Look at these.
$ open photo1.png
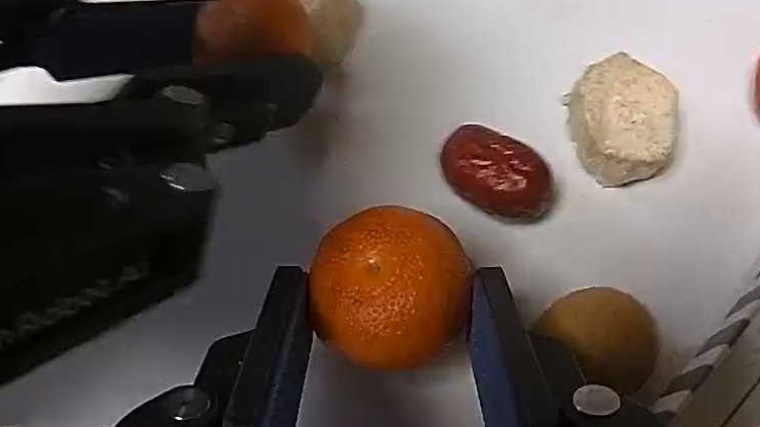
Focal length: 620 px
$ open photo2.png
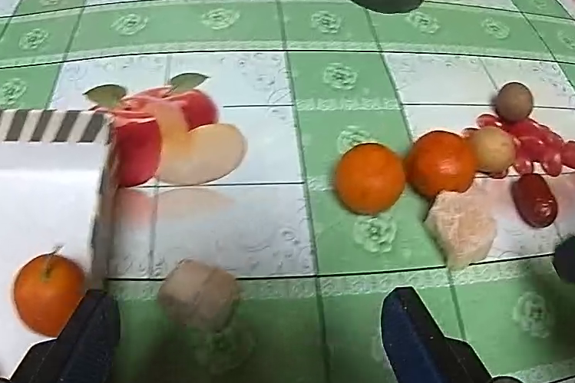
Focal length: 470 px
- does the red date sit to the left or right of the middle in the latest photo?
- Right
